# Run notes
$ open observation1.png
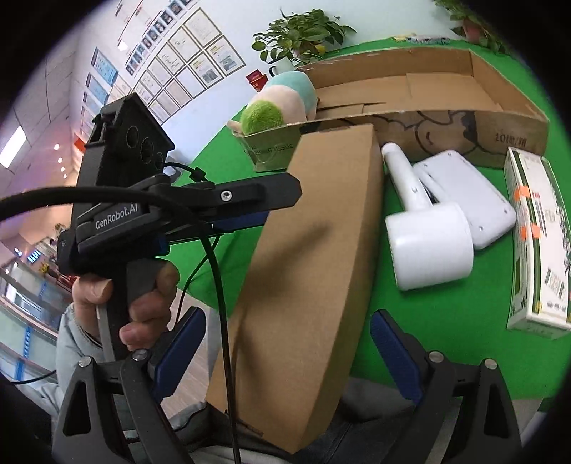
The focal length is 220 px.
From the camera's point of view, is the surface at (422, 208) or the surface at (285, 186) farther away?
surface at (422, 208)
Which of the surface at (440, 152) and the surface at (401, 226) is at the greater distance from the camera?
surface at (440, 152)
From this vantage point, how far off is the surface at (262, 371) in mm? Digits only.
125
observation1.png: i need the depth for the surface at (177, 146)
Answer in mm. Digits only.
2296
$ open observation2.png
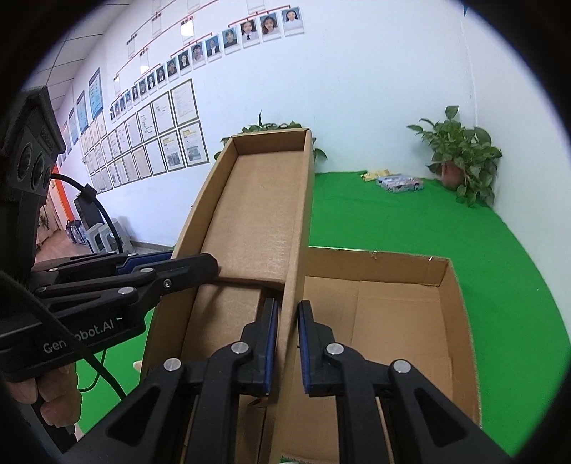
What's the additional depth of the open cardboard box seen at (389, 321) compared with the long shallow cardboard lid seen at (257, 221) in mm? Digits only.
151
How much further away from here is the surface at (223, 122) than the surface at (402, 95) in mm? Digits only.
415
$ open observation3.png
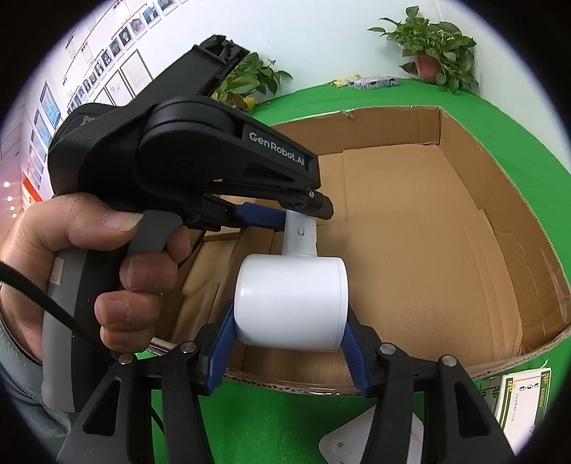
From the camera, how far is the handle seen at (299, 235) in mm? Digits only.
156
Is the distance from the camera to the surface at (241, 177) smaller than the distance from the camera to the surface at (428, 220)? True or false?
true
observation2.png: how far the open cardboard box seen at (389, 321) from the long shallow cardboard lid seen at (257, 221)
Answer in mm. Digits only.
286
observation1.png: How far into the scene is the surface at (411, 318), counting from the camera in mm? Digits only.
148
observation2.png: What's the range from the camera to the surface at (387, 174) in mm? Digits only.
972
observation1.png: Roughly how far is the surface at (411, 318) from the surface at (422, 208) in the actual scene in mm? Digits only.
90
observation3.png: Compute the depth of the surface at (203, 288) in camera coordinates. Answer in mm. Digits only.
196
